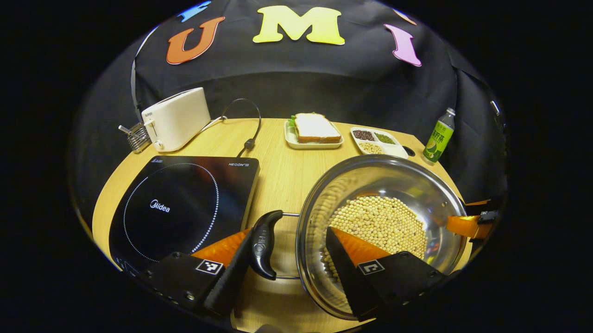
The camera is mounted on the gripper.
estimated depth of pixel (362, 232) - 16.1 centimetres
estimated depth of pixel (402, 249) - 13.5 centimetres
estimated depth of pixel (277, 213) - 13.8 centimetres
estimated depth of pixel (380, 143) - 34.5 centimetres
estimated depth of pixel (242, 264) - 8.4 centimetres
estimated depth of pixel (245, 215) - 15.8 centimetres
